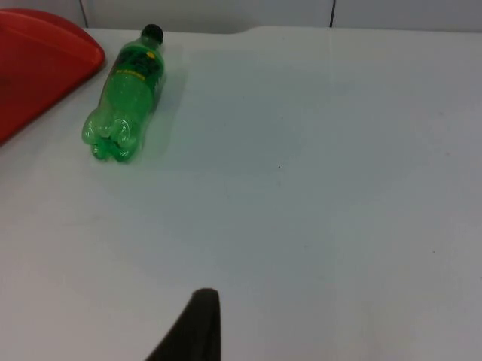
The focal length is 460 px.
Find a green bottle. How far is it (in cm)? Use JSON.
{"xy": [114, 128], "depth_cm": 50.6}
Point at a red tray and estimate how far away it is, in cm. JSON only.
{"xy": [49, 56], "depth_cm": 67.0}
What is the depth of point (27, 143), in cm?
56.0
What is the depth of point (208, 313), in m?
0.098
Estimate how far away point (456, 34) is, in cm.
70.3
